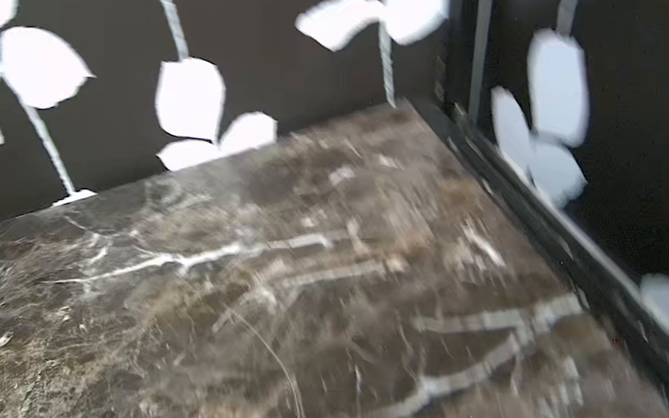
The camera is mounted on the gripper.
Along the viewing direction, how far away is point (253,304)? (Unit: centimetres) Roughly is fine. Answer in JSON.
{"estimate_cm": 38}
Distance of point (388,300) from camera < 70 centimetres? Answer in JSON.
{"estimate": true}
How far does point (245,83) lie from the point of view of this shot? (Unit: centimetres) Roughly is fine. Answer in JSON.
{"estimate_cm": 50}
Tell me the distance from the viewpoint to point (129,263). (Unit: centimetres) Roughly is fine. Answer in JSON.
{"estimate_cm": 42}
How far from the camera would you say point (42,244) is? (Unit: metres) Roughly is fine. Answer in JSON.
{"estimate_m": 0.45}
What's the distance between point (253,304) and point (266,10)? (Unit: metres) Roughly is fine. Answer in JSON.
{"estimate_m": 0.27}
